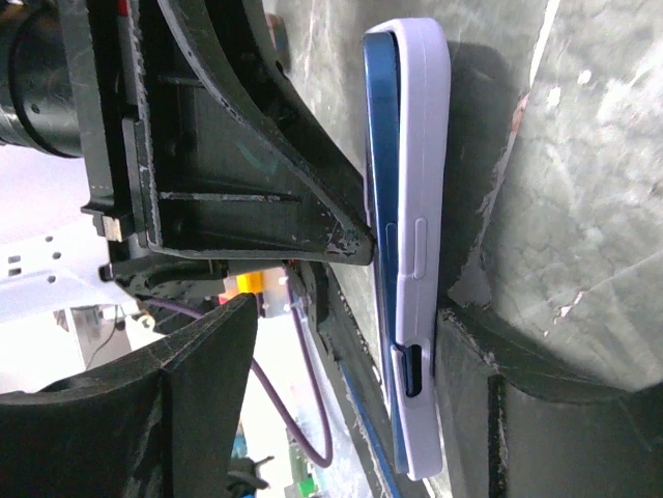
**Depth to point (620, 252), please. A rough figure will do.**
About 0.09 metres from the camera.

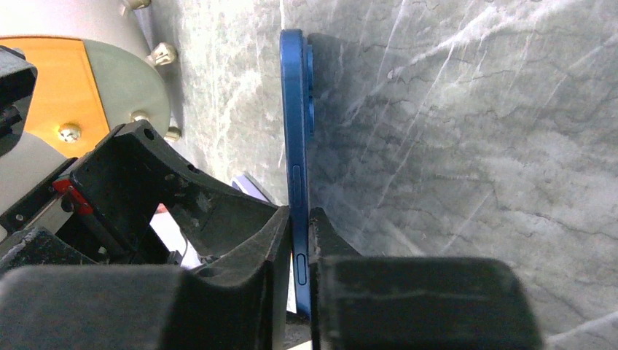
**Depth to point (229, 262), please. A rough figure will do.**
About 0.08 metres from the camera.

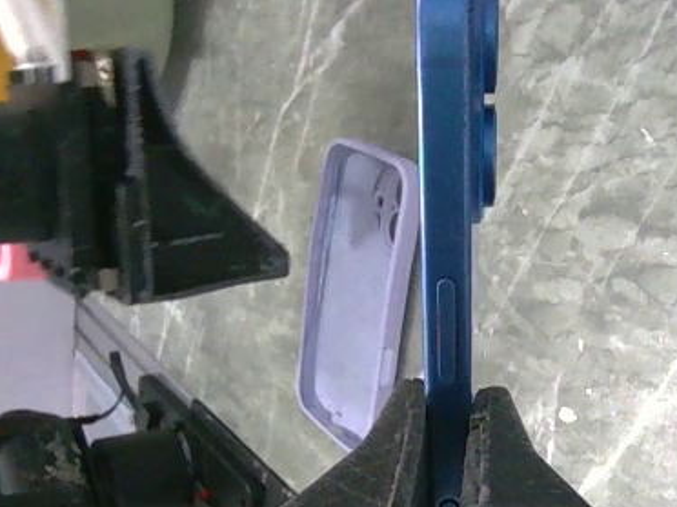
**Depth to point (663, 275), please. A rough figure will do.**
About 0.25 metres from the camera.

